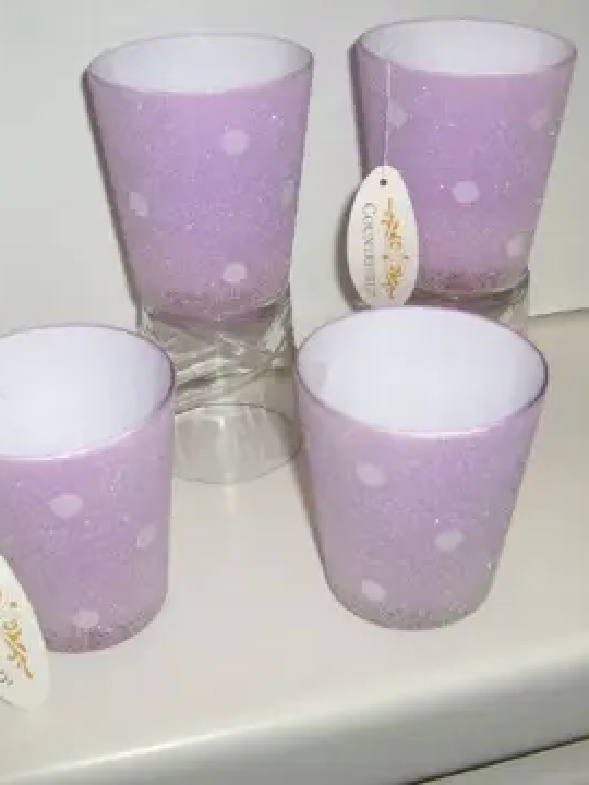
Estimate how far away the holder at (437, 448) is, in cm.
34.4
